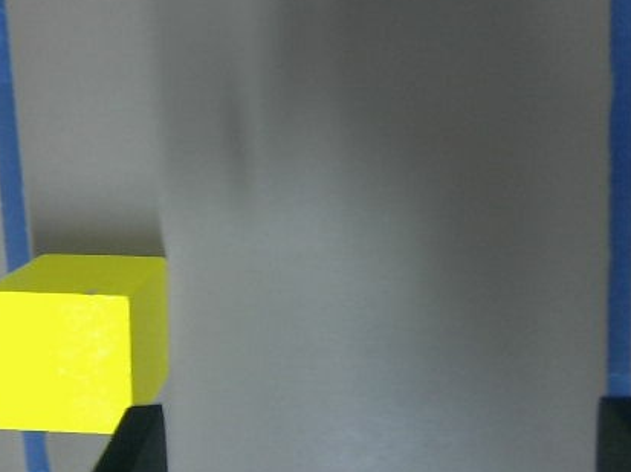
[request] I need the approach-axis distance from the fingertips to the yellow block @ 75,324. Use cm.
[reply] 7.7 cm.
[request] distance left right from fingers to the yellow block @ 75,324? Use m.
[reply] 0.096 m left.
